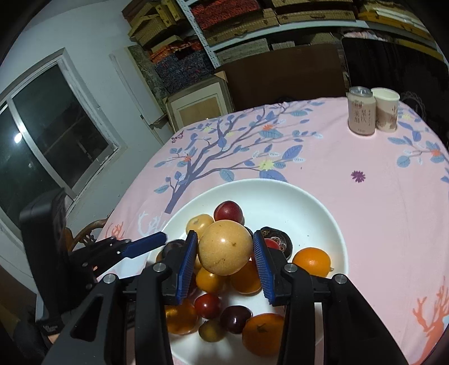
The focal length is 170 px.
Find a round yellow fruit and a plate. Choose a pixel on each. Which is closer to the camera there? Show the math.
Round yellow fruit: at (225, 246), depth ≈ 10.3 cm
Plate: at (276, 204), depth ≈ 22.8 cm
Compare the depths: 10.3 < 22.8
Closer to the camera: round yellow fruit
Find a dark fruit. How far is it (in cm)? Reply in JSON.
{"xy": [234, 317], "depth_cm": 13.7}
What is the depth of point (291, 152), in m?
0.312
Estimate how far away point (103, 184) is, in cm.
108.4
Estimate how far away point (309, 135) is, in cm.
32.4
